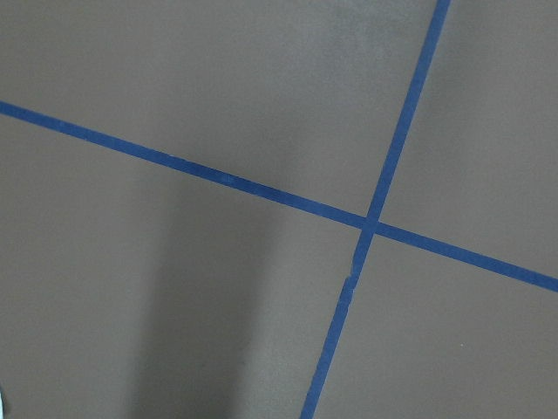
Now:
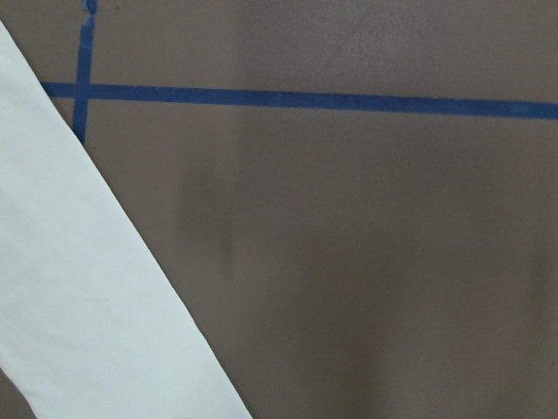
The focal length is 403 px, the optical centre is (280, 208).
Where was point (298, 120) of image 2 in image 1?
[72, 146]
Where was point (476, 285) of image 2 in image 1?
[171, 298]
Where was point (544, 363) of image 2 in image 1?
[204, 363]
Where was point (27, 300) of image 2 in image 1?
out of view
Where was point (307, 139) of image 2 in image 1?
[75, 162]
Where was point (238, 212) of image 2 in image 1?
[13, 204]
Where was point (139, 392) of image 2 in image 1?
out of view
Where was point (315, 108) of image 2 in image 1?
[86, 140]
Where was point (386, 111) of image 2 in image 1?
[137, 156]
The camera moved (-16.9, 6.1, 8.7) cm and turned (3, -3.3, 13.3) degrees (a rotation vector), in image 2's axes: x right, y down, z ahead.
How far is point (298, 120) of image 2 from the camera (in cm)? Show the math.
Same point in image 1: (72, 146)
Lens distortion: small
Without the rotation = (72, 146) rotated by (-3, 3.3, -13.3) degrees = (95, 214)
Disparity in x = 95 - 298 = -203 px
Pixels from centre = 95 - 280 = -185 px
Depth = (focal length · move right - pixels from centre · move ahead) / disparity = (403 · (-16.9) - (-185) · 8.7) / (-203) = (-6810.7 - (-1609.5)) / (-203) = -5201.2 / (-203) = 25.6 cm
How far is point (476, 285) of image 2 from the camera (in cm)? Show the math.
Same point in image 1: (171, 298)
Lens distortion: small
Without the rotation = (171, 298) rotated by (-3, 3.3, -13.3) degrees = (220, 339)
Disparity in x = 220 - 476 = -256 px
Pixels from centre = 220 - 280 = -60 px
Depth = (focal length · move right - pixels from centre · move ahead) / disparity = (403 · (-16.9) - (-60) · 8.7) / (-256) = (-6810.7 - (-522)) / (-256) = -6288.7 / (-256) = 24.6 cm
